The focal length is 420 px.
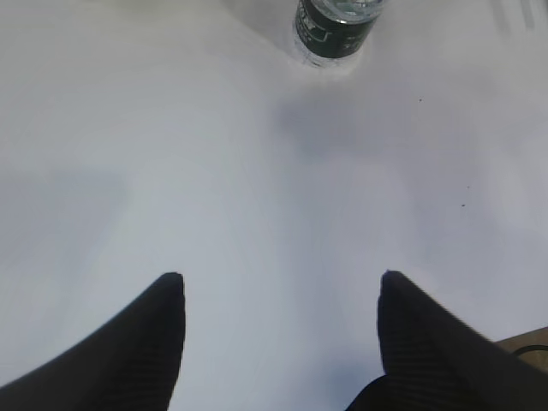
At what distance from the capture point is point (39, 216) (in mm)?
333

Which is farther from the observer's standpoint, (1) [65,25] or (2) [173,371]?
(1) [65,25]

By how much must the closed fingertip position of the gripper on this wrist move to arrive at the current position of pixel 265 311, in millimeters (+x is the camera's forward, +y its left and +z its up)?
(221, 10, -65)

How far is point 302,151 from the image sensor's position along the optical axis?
14.18 inches

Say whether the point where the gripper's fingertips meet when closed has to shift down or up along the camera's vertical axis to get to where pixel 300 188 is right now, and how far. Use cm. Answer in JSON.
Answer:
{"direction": "up", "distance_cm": 3.4}

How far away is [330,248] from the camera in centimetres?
35.2

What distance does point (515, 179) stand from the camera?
1.236 feet

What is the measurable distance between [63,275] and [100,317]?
43 mm

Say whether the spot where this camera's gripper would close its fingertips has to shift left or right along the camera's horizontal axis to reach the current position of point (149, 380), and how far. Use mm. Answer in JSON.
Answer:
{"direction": "left", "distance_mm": 29}

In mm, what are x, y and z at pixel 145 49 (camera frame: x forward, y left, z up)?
(357, 109, 120)

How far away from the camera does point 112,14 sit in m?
0.36

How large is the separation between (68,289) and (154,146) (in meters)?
0.13

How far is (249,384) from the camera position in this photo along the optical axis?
0.33 meters

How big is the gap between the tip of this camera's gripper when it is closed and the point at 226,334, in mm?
234

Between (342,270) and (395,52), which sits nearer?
(342,270)

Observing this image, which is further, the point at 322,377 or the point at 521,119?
the point at 521,119

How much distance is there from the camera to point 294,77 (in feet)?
1.21

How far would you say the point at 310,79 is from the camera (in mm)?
369

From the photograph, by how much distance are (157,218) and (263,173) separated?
0.09 meters

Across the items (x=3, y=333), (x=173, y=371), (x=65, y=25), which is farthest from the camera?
(x=65, y=25)

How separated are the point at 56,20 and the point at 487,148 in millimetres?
384

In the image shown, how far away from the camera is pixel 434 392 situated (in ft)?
0.27

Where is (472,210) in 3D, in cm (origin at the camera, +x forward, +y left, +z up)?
(36.9, -17.2, -1.6)

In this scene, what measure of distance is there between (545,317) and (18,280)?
432mm

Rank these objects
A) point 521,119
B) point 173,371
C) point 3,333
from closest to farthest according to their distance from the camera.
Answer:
point 173,371 < point 3,333 < point 521,119

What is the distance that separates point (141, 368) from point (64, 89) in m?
0.32

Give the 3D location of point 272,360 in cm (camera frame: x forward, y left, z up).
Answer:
(33.7, 0.1, -13.4)
